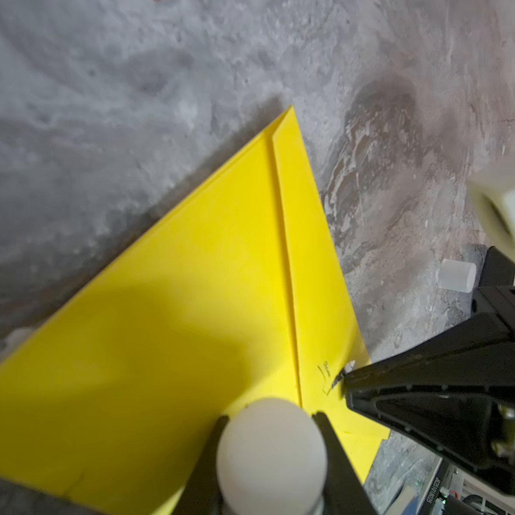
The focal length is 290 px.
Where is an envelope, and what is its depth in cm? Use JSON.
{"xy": [214, 321], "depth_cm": 8.8}
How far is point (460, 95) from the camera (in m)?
0.235
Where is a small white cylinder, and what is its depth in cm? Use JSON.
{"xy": [286, 454], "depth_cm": 6.2}
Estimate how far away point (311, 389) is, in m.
0.133
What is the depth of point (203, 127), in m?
0.078
